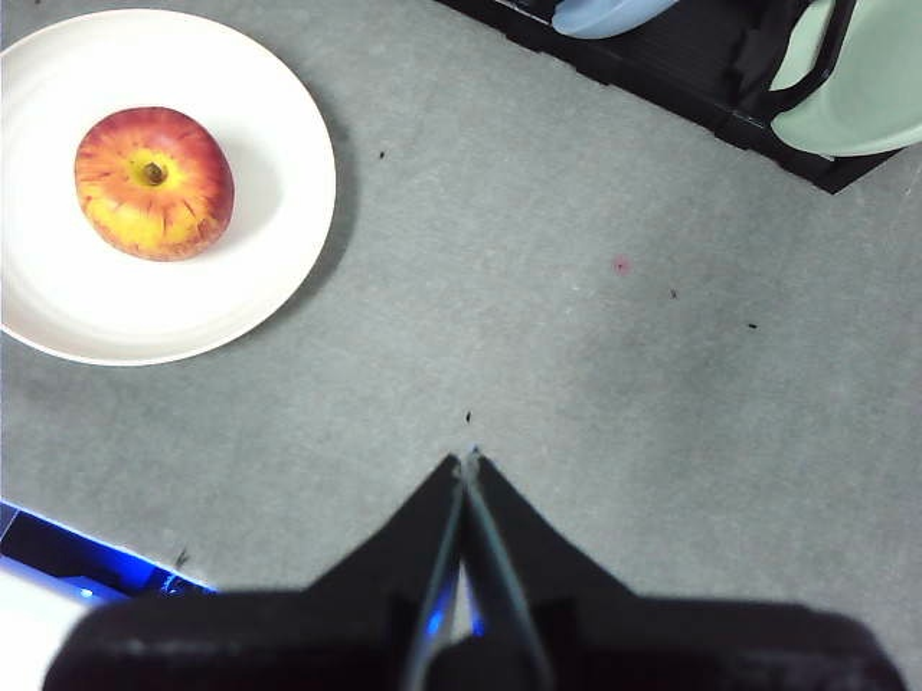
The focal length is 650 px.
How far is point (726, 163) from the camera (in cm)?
42.5
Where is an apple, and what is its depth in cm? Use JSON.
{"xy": [151, 173], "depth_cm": 31.4}
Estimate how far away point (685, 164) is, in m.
0.421
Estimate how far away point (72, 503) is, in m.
0.329
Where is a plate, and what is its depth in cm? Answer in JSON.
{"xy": [91, 303], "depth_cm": 34.7}
